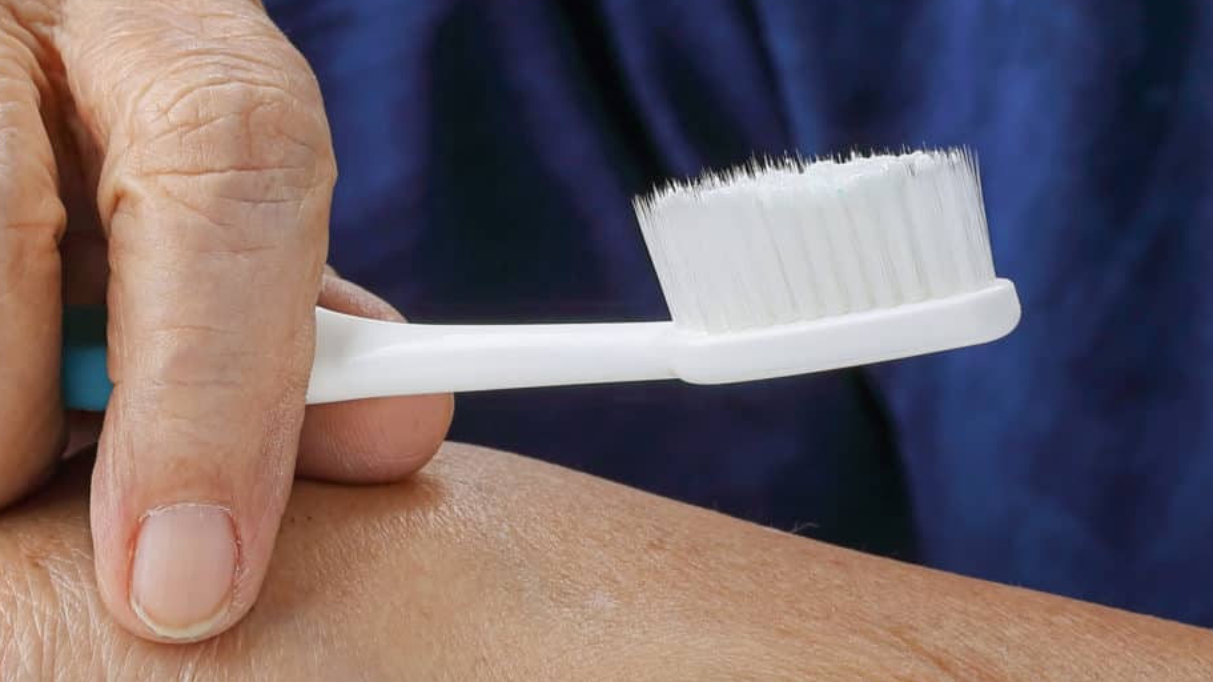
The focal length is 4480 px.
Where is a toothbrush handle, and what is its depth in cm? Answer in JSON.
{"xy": [340, 354], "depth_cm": 46.3}
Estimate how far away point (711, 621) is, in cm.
47.1
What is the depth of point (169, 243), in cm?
45.0
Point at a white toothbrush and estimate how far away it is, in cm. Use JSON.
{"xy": [709, 263], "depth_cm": 44.4}
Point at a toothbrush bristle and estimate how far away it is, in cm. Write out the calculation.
Pixel: (818, 239)
Opposite edges: (647, 255), (988, 217)
Span in pixels = √((988 − 647)² + (255 − 217)²) = 343 px
Actual span ≈ 3.4 cm
Depth = focal length × actual span ÷ span in pixels = 4480 × 3.4 ÷ 343 = 44.4 cm
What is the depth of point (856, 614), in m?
0.479
